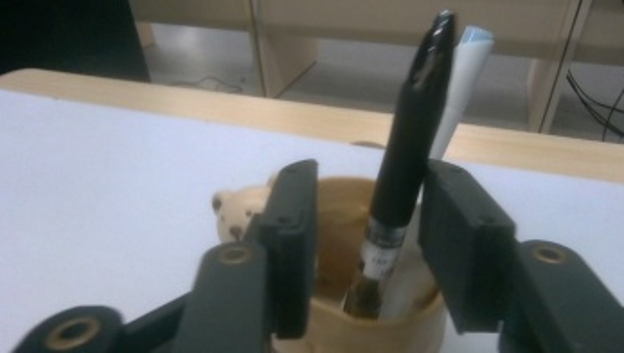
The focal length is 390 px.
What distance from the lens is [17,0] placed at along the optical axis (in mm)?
1043

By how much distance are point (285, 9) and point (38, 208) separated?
1411 mm

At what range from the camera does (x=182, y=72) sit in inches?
84.22

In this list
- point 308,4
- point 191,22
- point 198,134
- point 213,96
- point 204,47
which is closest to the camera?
point 198,134

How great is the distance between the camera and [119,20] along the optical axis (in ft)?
4.040

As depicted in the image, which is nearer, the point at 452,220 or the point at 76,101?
the point at 452,220

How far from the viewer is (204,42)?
2513 mm

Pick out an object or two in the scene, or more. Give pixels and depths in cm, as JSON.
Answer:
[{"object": "white pen", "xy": [464, 85], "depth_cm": 13.5}, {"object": "wooden pen cup", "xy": [364, 332], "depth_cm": 11.9}]

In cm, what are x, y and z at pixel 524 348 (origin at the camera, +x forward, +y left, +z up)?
(6.5, -3.6, -2.9)

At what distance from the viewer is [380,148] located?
354mm

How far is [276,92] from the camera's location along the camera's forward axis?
184.5cm

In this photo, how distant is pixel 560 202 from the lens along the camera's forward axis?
0.260m

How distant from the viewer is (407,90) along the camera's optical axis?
8.2 centimetres

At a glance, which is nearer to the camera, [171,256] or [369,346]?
[369,346]

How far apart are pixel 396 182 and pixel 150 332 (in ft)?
0.189

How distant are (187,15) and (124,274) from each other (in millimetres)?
1715

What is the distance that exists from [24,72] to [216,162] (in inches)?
16.64

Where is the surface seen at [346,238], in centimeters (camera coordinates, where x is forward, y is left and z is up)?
(18.3, -1.6, -2.9)
